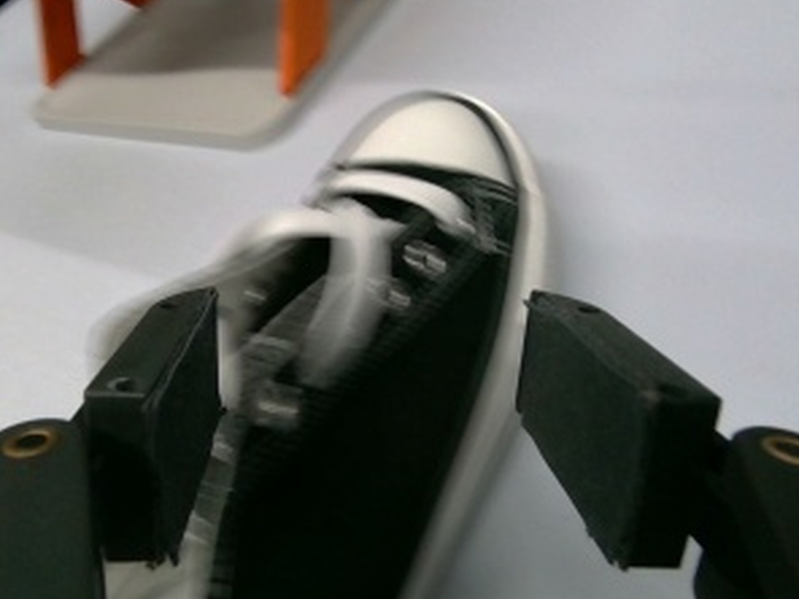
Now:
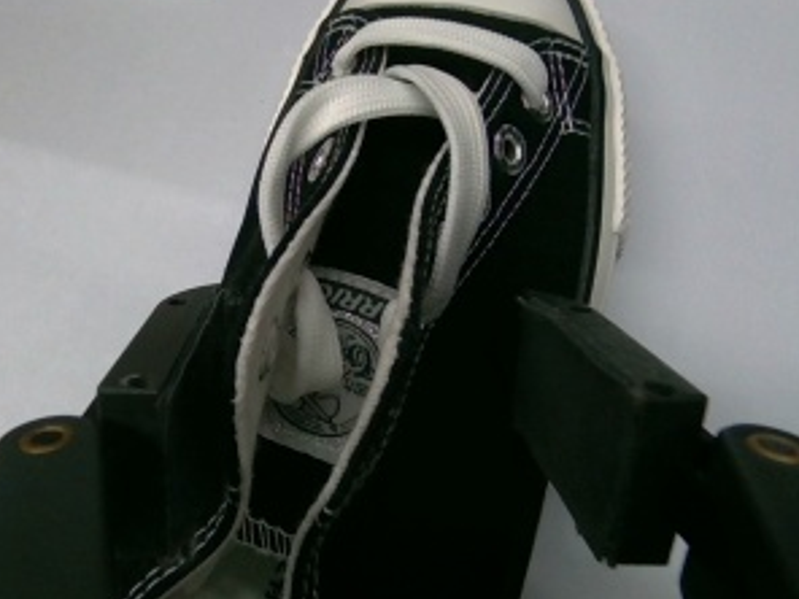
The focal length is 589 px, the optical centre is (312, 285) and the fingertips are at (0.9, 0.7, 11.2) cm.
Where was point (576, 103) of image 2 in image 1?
[500, 229]
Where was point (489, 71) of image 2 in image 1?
[409, 205]
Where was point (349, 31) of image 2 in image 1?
[326, 179]
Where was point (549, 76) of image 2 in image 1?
[471, 210]
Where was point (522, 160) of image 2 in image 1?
[445, 270]
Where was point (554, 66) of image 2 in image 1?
[479, 202]
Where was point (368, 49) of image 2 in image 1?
[327, 192]
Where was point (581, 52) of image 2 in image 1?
[508, 192]
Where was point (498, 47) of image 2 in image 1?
[418, 189]
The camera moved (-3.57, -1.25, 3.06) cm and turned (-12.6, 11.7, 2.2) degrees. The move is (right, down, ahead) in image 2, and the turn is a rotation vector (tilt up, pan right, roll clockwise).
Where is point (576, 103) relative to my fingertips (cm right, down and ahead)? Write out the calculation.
Same point in image 1: (500, 229)
Lens distortion: small
With the camera's turn undone = (500, 229) rotated by (12.6, -11.7, -2.2) degrees = (374, 93)
Shift in x = 374 - 576 = -202 px
Pixels from centre = 374 - 312 = 62 px
Depth = (focal length * move right - pixels from centre * move ahead) / shift = (589 * (-3.57) - 62 * 3.06) / (-202) = (-2102.73 - 189.72) / (-202) = -2292.45 / (-202) = 11.3 cm
Right of the camera = (x - centre x) * depth / focal length = (576 - 312) * 11.3 / 589 = 5.1 cm
Down from the camera = (y - centre y) * depth / focal length = (103 - 285) * 11.3 / 589 = -3.5 cm
Offset = (right, down, depth) - fingertips = (5.1, -3.5, 11.3) - (0.9, 0.7, 11.2) = (4.2, -4.2, 0.1) cm
Between the fingers? no
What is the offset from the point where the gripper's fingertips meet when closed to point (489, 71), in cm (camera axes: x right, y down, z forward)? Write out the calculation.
Same point in image 1: (409, 205)
Lens distortion: small
With the camera's turn undone = (409, 205) rotated by (12.6, -11.7, -2.2) degrees = (284, 67)
Shift in x = 284 - 489 = -205 px
Pixels from centre = 284 - 312 = -28 px
Depth = (focal length * move right - pixels from centre * move ahead) / shift = (589 * (-3.57) - (-28) * 3.06) / (-205) = (-2102.73 - (-85.68)) / (-205) = -2017.05 / (-205) = 9.8 cm
Right of the camera = (x - centre x) * depth / focal length = (489 - 312) * 9.8 / 589 = 2.9 cm
Down from the camera = (y - centre y) * depth / focal length = (71 - 285) * 9.8 / 589 = -3.6 cm
Offset = (right, down, depth) - fingertips = (2.9, -3.6, 9.8) - (0.9, 0.7, 11.2) = (2.0, -4.3, -1.4) cm
Between the fingers? no
